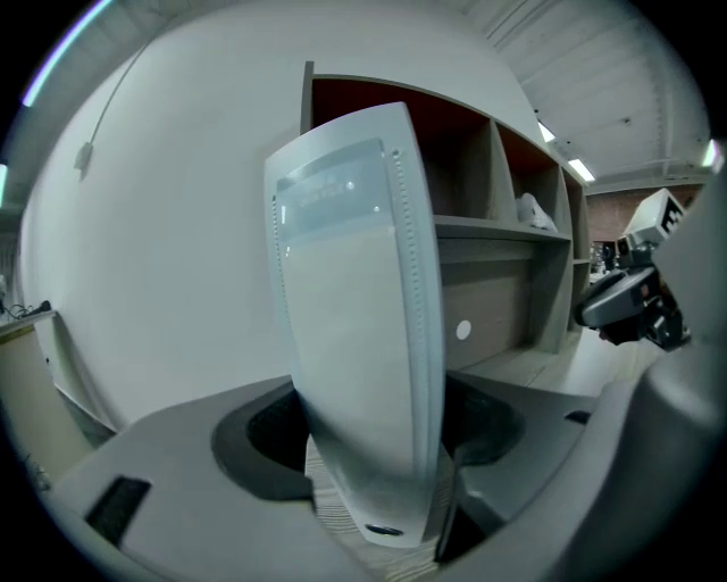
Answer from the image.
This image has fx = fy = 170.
From the viewpoint of this shot, is the spot at pixel (520, 350) under 19 cm away? Answer yes or no. -> no
Can you tell how far the spot at pixel (458, 266) is from the camera? Tell me briefly. -> Looks like 35.9 cm.
I want to know how far the spot at pixel (507, 280) is from the camera. Tell me briefly. -> Around 40.1 cm.
i need the depth for the spot at pixel (251, 201)
Answer in a sentence. -> I'd say 26.4 cm.
Identify the one closer to the camera: the spot at pixel (500, 182) or the spot at pixel (487, 358). Answer in a sentence. -> The closer one is the spot at pixel (500, 182).
Could you estimate how far the spot at pixel (516, 304) is from the camera? Tell me briefly. -> Roughly 42.3 cm.
